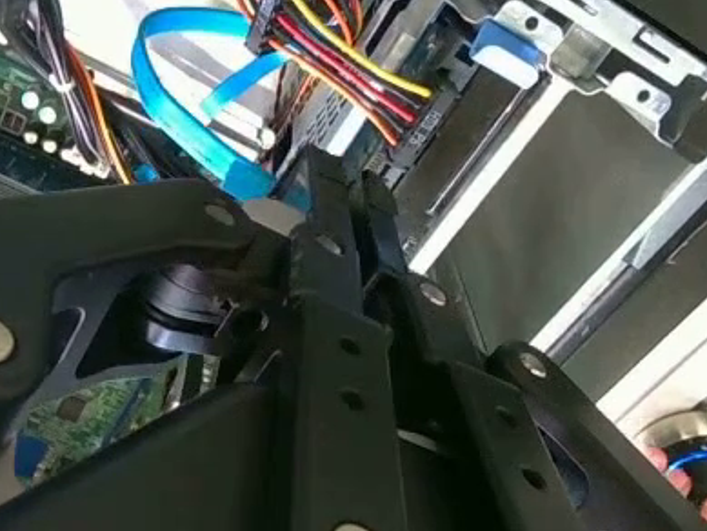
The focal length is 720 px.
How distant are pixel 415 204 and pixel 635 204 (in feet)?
0.20

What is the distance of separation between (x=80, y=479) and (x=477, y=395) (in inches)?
2.14

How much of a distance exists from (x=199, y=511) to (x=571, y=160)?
238mm

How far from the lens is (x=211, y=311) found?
0.367ft

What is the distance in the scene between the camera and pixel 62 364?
0.09 metres

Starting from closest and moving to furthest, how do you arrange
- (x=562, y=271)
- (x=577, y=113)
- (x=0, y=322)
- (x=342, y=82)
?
(x=0, y=322) < (x=342, y=82) < (x=562, y=271) < (x=577, y=113)

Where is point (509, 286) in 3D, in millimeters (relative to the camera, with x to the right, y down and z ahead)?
(60, 8, 285)

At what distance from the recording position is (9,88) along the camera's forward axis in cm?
31.1

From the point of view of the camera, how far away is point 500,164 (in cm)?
19.9

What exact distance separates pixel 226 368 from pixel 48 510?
0.162 feet

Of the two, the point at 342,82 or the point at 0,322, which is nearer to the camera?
the point at 0,322

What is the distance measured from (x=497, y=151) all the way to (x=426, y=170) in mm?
19

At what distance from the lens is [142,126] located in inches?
11.08

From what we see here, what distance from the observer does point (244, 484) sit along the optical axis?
77mm

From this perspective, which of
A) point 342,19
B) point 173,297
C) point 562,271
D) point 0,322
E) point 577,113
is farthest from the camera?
point 577,113

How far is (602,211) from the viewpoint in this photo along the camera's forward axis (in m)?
0.24

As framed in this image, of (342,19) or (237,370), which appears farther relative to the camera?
(342,19)

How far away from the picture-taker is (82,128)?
270mm

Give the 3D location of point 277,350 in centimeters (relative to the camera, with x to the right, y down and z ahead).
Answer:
(-1.0, 1.1, 9.8)

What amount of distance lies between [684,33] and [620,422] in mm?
366

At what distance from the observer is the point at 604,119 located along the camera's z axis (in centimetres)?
26.7

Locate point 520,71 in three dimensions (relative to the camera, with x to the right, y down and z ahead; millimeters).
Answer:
(40, -46, 175)

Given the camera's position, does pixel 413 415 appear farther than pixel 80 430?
No
